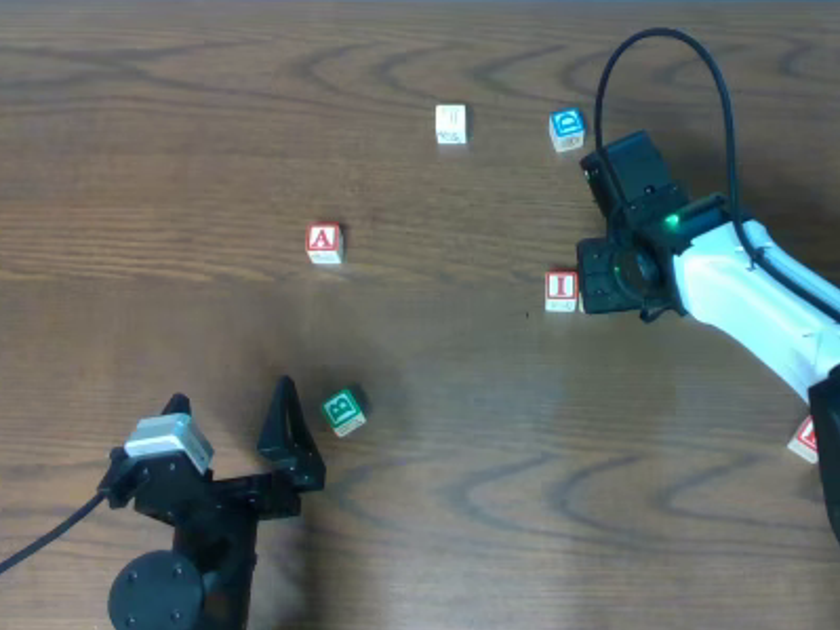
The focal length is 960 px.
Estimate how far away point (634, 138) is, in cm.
71.9
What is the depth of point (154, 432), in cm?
72.2
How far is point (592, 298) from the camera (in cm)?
83.6
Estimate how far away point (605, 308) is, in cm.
83.7
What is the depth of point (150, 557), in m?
0.592
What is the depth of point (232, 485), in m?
0.675
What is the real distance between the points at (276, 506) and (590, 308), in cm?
30.9
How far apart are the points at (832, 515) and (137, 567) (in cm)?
41.6
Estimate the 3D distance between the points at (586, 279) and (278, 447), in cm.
30.3
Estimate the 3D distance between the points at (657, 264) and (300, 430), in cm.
29.8
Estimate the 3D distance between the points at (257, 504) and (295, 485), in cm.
3.6
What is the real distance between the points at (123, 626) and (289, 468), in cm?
15.8
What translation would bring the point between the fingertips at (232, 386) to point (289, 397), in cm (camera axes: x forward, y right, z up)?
-1.4, 4.8, -0.7
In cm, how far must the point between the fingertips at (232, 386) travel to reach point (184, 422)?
5.1
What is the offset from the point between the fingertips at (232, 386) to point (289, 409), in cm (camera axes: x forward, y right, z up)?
-1.5, 4.8, -1.7
